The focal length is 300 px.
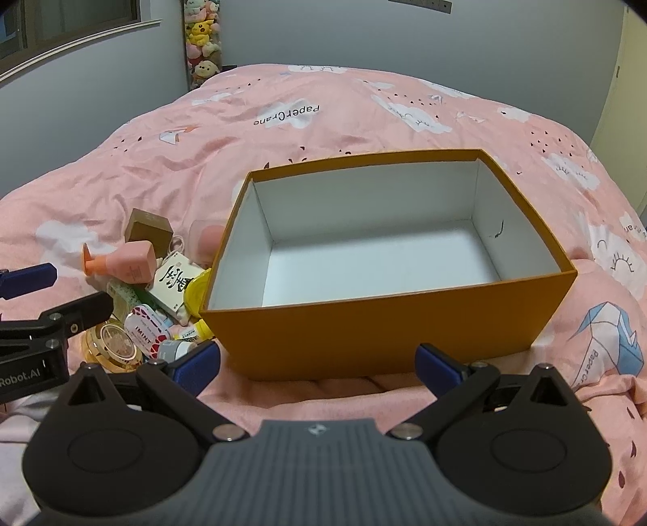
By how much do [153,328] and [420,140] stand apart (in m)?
0.641

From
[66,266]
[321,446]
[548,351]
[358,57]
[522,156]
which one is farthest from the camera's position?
[358,57]

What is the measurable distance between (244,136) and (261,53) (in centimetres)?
171.0

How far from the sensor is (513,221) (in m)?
0.267

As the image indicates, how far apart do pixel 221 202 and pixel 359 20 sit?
187.7 cm

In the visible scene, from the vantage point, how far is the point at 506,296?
192 mm

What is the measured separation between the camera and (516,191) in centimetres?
25.1

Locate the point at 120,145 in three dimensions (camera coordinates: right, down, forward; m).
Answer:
(-0.476, -0.303, 0.558)

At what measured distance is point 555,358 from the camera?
221 millimetres

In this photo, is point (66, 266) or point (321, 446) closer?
point (321, 446)

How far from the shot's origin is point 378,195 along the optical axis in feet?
1.207

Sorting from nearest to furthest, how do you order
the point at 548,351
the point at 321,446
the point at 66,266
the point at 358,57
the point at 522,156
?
the point at 321,446 < the point at 548,351 < the point at 66,266 < the point at 522,156 < the point at 358,57

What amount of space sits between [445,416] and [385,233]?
34.8 cm

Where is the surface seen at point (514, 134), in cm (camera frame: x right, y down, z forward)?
(63.7, -45.7, 77.1)

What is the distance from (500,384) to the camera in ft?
0.257

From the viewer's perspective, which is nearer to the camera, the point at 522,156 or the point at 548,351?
the point at 548,351

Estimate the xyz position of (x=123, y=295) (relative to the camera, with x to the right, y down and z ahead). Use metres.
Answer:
(-0.235, 0.026, 0.306)

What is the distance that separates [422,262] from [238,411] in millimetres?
265

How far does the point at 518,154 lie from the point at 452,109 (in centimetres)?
30.2

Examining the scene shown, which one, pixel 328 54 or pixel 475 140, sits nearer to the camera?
pixel 475 140

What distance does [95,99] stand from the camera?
3.352 feet

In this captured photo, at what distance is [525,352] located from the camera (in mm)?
248

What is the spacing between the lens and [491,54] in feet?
4.541
